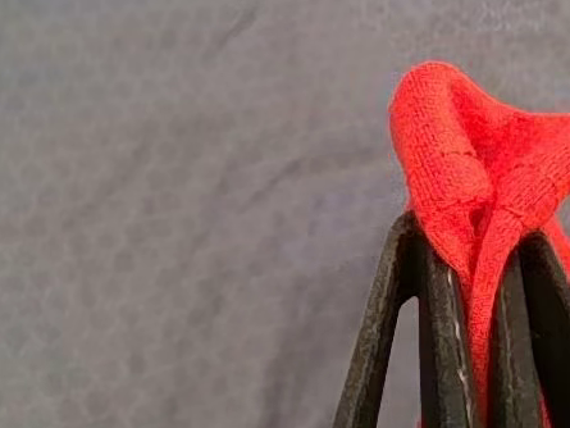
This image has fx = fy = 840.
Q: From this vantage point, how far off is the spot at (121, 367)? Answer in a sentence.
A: Seen from the camera, the spot at (121, 367) lies at a depth of 22.9 cm.
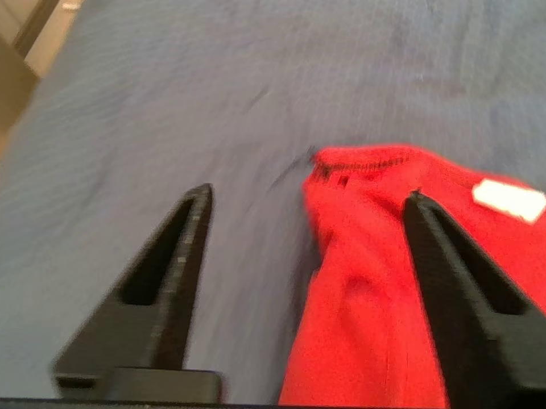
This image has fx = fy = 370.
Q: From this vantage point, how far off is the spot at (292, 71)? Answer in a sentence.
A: Seen from the camera, the spot at (292, 71) lies at a depth of 23.7 cm.
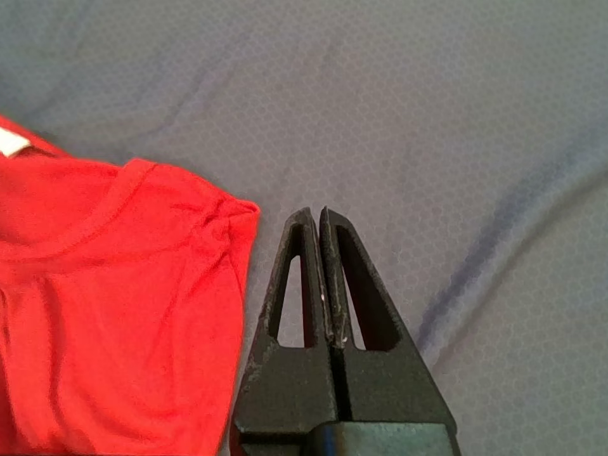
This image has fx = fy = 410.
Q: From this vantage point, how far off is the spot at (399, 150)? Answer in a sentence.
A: Seen from the camera, the spot at (399, 150) lies at a depth of 27.2 cm.
